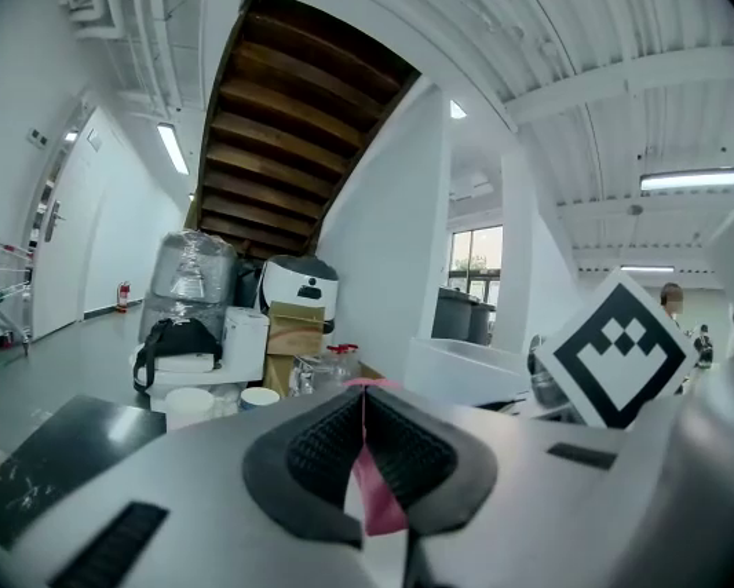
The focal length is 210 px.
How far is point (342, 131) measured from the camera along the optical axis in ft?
4.450

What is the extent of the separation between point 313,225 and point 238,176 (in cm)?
89.8

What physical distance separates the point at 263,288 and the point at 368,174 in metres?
1.307

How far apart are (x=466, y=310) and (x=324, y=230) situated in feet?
5.944

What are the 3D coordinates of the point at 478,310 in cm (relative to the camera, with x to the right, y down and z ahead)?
(91.6, 14.1, 158.8)

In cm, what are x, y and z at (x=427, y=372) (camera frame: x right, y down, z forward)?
(13.3, 17.3, 43.3)

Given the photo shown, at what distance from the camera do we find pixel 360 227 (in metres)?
1.626

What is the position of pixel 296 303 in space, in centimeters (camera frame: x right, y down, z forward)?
(-45.3, 6.4, 129.9)

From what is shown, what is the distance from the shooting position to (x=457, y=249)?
732.4cm

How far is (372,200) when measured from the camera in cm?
154.0

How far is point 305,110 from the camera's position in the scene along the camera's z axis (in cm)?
117.8

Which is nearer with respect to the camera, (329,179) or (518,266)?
(518,266)

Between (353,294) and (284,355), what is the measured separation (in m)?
0.664

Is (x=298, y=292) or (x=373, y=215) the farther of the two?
(x=373, y=215)

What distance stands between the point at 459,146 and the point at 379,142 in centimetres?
424.3

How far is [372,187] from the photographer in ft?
5.138

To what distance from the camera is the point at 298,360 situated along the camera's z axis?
423mm

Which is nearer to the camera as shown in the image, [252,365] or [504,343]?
[252,365]

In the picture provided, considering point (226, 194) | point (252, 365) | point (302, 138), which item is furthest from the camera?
point (226, 194)

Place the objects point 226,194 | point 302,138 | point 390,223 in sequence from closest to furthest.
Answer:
point 390,223 → point 302,138 → point 226,194

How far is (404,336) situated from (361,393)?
0.953 metres

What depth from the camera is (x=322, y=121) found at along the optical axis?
49.73 inches

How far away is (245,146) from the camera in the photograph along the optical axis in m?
1.329
